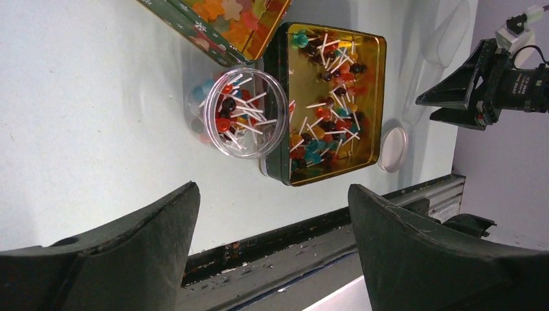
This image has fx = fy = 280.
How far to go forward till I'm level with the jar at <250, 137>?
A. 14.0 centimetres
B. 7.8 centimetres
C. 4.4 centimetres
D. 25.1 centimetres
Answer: A
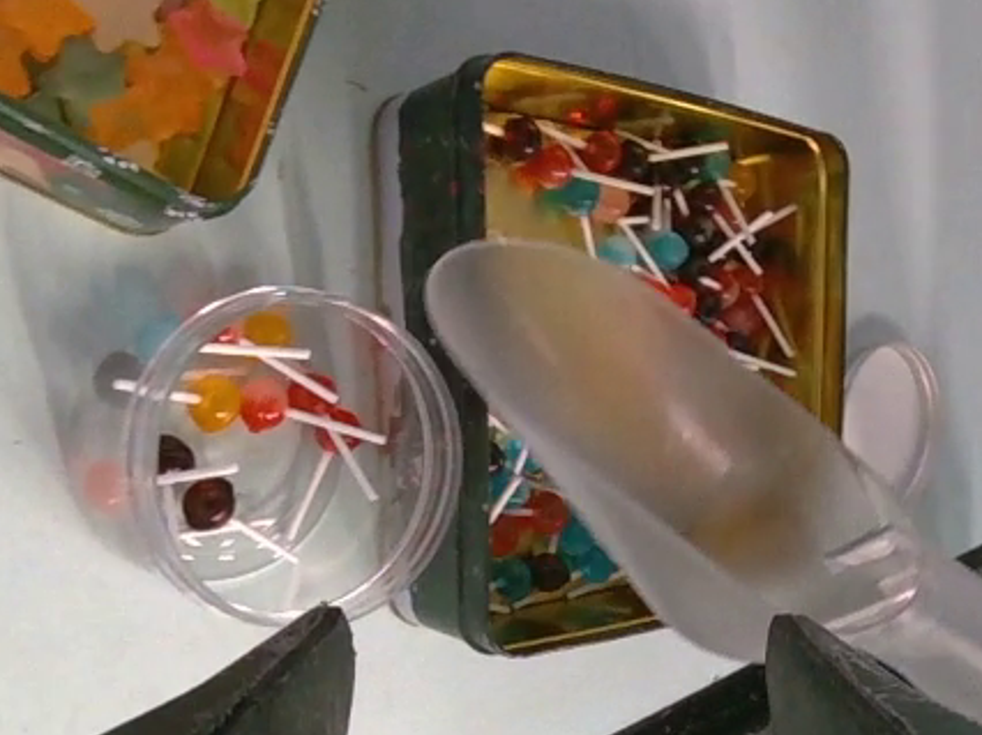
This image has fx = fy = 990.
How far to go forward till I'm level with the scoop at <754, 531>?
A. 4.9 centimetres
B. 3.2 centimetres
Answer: A
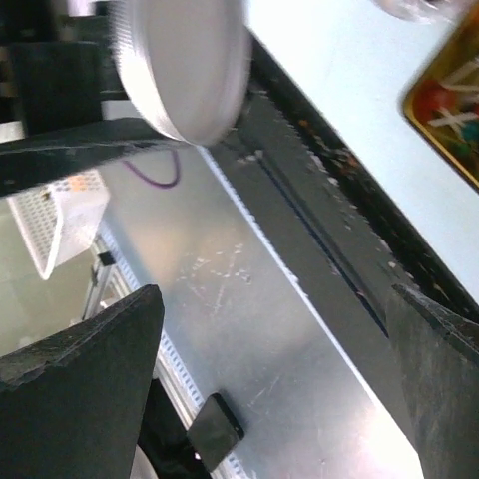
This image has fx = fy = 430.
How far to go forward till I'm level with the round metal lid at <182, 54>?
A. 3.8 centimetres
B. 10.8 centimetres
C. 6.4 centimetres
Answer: C
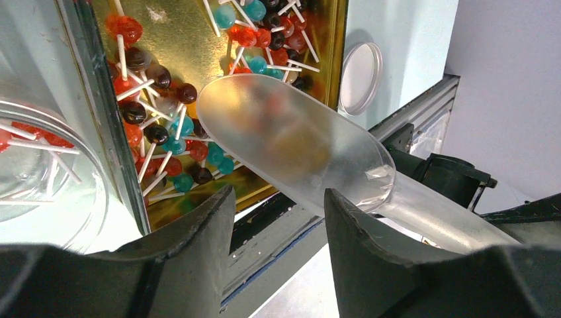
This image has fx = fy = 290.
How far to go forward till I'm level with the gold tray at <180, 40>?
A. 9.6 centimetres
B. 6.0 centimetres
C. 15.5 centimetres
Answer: A
